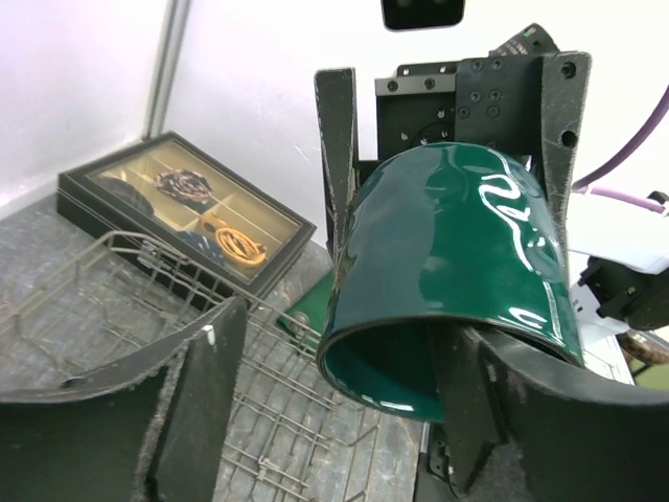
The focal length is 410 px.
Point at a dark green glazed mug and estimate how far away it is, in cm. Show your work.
Pixel: (452, 237)
Edge pixels: (329, 303), (562, 257)
Size in pixels = √((562 − 329)² + (303 − 257)²) = 237 px
Real size ≈ 8.0 cm
Distance = focal length × real size / size in pixels = 410 × 8.0 / 237 = 13.8 cm
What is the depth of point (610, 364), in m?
0.972
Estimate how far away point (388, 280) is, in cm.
12.6
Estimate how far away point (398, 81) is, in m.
0.218
